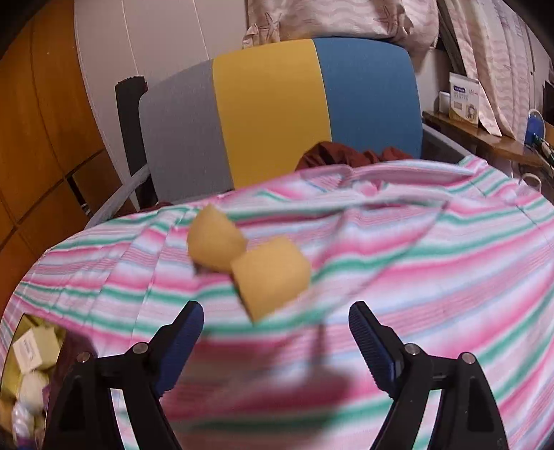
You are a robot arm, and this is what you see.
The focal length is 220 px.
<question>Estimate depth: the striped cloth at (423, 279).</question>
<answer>184 millimetres</answer>
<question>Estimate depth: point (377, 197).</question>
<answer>282 millimetres</answer>
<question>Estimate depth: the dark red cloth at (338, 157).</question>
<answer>485 millimetres</answer>
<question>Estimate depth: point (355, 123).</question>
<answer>674 millimetres</answer>
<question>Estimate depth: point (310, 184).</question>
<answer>330 millimetres</answer>
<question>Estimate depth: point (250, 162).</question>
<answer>772 millimetres</answer>
